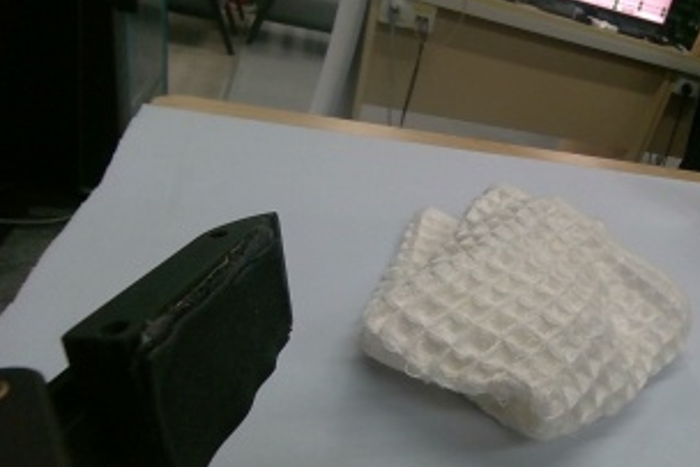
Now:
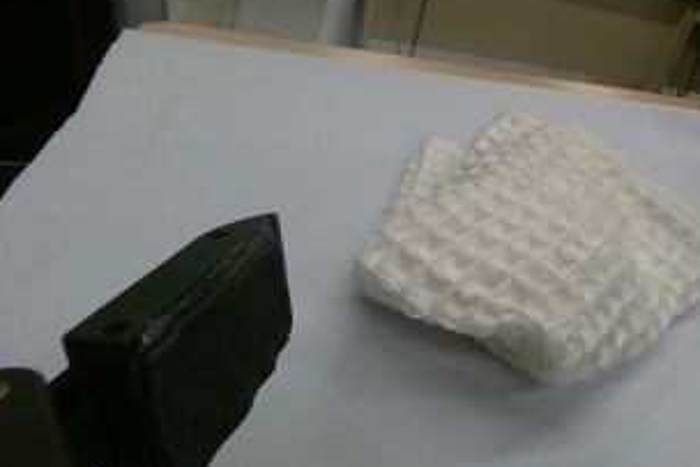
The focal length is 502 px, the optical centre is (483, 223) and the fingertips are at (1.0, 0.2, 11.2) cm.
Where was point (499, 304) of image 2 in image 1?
[490, 364]
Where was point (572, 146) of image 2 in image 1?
[555, 218]
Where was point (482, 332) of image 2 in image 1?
[475, 390]
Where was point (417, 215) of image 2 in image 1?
[417, 283]
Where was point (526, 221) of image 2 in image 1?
[513, 289]
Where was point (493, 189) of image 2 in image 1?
[484, 259]
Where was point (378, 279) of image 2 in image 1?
[382, 342]
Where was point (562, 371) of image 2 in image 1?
[547, 426]
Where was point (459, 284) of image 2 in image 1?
[454, 346]
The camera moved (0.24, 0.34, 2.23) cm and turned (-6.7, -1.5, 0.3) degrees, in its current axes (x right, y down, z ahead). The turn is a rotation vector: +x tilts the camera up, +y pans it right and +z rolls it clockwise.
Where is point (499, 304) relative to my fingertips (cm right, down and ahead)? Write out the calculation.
In image 1: (490, 364)
Lens distortion: small
With the camera's turn undone = (490, 364) rotated by (6.7, 1.5, -0.3) degrees = (503, 302)
Shift in x = 503 − 499 = 4 px, too small to triangulate
Estimated depth ≈ 14.9 cm
Right of the camera = (x − centre x) × depth ÷ focal length = (499 − 483) × 14.9 ÷ 502 = 0.5 cm
Down from the camera = (y − centre y) × depth ÷ focal length = (304 − 223) × 14.9 ÷ 502 = 2.4 cm
From the fingertips = (right, down, depth) − fingertips = (0.5, 2.4, 14.9) − (1.0, 0.2, 11.2) = (-0.5, 2.2, 3.7) cm
Between the fingers? no
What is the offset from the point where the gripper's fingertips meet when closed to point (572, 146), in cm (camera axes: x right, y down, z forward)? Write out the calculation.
In image 1: (555, 218)
Lens distortion: small, but there's too little parallax to triangulate reliably
Estimated depth ≈ 23.2 cm
Right of the camera = (x − centre x) × depth ÷ focal length = (572 − 483) × 23.2 ÷ 502 = 4.1 cm
Down from the camera = (y − centre y) × depth ÷ focal length = (146 − 223) × 23.2 ÷ 502 = -3.6 cm
From the fingertips = (right, down, depth) − fingertips = (4.1, -3.6, 23.2) − (1.0, 0.2, 11.2) = (3.1, -3.8, 12.0) cm
Between the fingers? no
